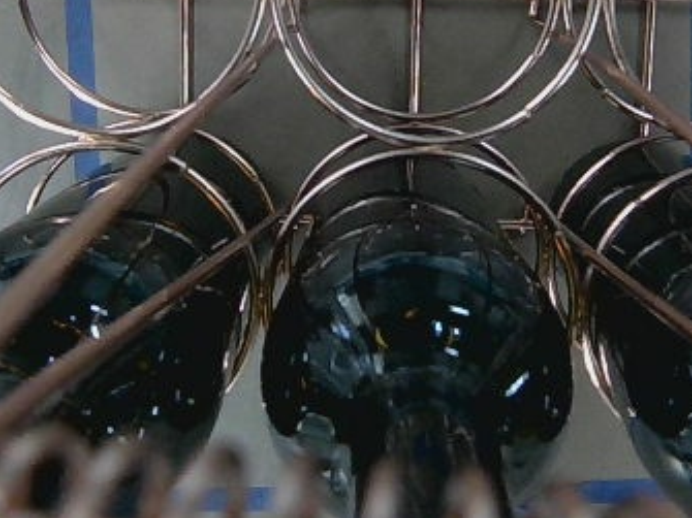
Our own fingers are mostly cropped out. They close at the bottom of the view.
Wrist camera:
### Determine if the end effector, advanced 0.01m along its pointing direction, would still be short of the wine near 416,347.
Yes

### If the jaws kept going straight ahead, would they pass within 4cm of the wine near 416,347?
Yes

